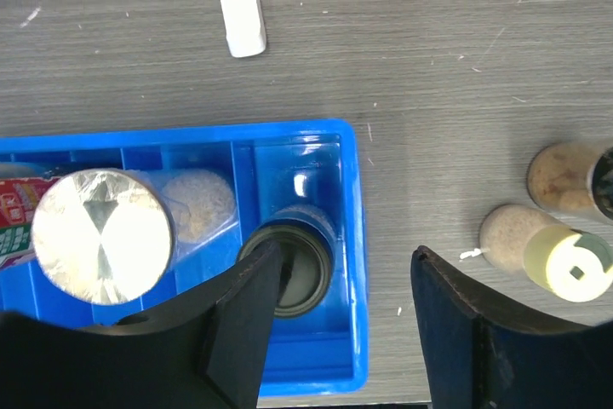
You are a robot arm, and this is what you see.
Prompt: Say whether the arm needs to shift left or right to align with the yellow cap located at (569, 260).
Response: right

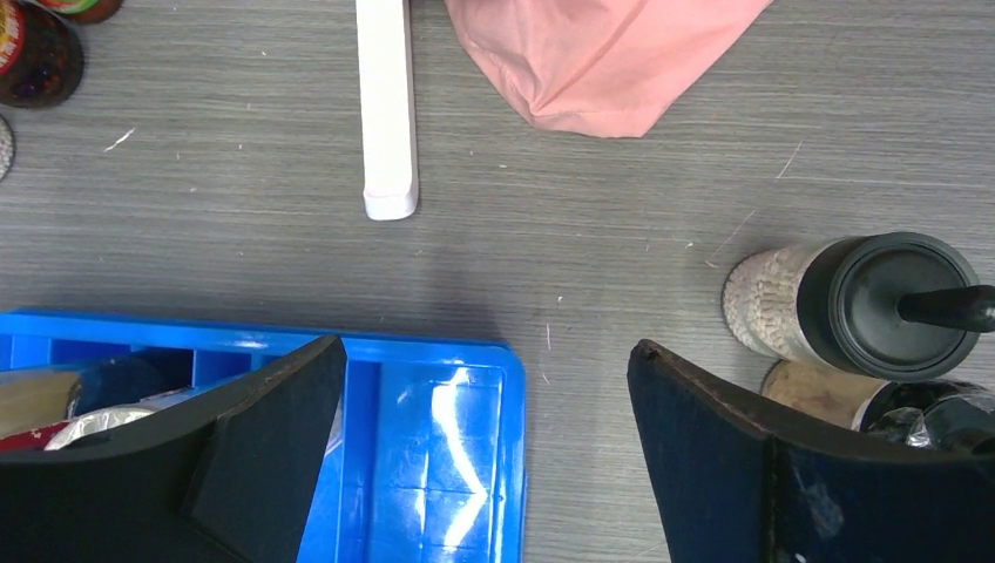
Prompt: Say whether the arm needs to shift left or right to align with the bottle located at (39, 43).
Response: left

